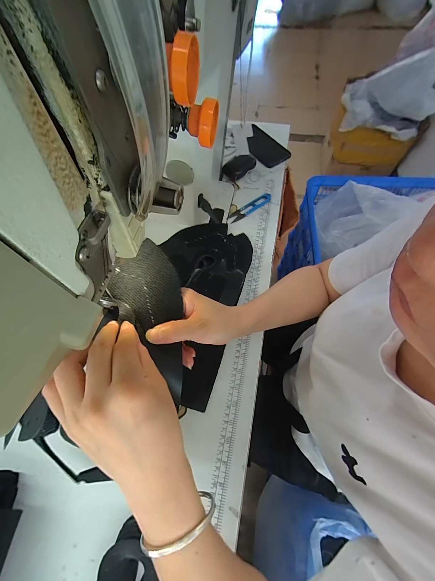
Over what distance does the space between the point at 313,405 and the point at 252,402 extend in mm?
104

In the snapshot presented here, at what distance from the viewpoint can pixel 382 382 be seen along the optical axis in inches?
9.49

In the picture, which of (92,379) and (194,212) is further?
(194,212)

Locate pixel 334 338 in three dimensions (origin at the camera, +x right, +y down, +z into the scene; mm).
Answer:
(157, 65, 313)

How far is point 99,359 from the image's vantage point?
179 millimetres

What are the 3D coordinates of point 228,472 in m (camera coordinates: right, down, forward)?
(0.016, 0.269, 0.345)

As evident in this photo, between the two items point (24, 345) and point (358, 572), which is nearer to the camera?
point (24, 345)

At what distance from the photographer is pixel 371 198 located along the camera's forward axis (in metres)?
0.733

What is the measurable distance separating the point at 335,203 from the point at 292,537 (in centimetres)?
98.0

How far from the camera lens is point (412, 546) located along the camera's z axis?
159 millimetres

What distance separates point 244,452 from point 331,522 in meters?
0.290

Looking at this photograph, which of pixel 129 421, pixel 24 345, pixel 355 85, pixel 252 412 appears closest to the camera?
pixel 24 345

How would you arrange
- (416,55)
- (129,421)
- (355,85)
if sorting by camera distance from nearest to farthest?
(129,421)
(416,55)
(355,85)

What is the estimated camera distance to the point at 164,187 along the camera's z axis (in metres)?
0.138

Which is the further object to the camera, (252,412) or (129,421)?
(252,412)

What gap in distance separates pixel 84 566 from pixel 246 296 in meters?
0.453

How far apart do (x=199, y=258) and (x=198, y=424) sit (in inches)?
11.62

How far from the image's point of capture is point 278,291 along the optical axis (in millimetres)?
364

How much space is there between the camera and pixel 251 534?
952 mm

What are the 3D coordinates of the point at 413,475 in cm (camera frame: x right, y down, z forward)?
(14.9, 14.0, 17.6)

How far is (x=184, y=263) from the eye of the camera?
47.0 cm

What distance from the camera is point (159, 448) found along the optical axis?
6.90 inches

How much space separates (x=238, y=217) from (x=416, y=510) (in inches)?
19.72
